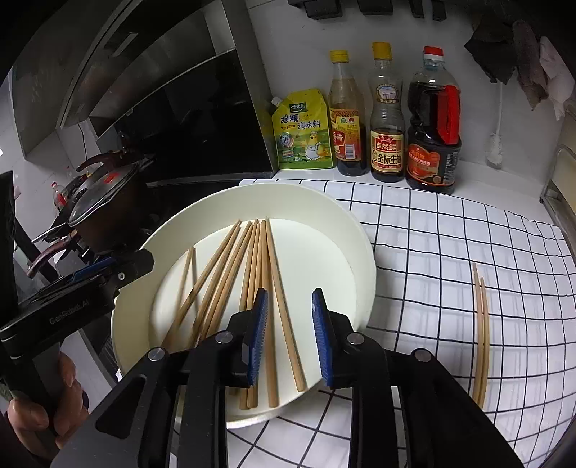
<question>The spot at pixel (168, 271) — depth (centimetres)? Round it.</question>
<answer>29 centimetres</answer>
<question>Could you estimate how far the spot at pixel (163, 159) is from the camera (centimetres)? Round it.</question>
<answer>57 centimetres</answer>
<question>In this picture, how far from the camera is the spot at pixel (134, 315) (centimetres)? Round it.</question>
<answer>22 centimetres</answer>
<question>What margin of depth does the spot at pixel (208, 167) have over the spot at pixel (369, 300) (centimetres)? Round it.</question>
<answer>38 centimetres</answer>
